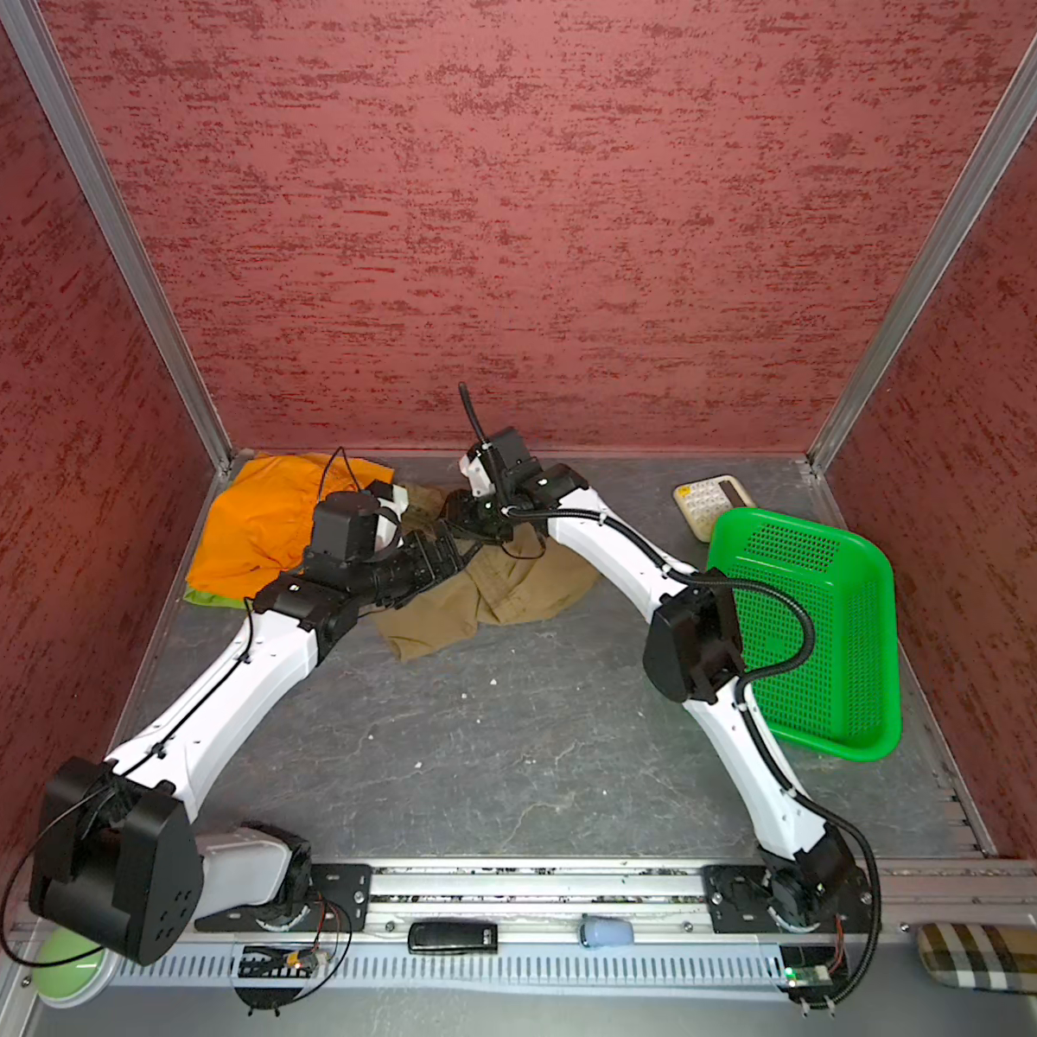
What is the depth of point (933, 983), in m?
0.695
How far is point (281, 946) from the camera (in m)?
0.725
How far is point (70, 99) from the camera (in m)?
0.797
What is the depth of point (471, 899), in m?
0.764
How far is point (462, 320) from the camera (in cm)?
104.8
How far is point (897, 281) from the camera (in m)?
1.008
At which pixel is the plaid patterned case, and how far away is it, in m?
(1001, 957), 0.686 m
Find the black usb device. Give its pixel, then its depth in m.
(426, 935), 0.692 m
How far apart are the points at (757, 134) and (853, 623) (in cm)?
72.5
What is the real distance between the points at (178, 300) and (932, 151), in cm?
114.6
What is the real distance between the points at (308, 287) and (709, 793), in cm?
96.1
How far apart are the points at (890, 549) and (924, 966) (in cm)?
61.0
